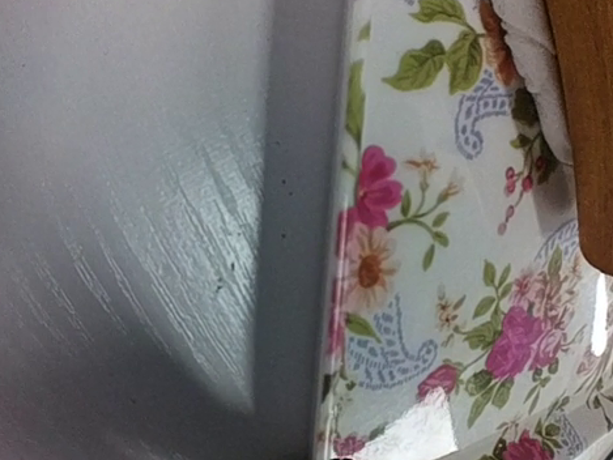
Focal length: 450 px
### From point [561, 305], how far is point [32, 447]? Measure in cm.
15.1 centimeters

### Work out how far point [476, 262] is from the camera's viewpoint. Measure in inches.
4.1 inches

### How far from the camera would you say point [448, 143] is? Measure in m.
0.091 meters

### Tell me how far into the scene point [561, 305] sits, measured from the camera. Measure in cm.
12.9 centimeters

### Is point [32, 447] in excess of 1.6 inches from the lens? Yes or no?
yes

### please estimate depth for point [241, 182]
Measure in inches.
2.9 inches

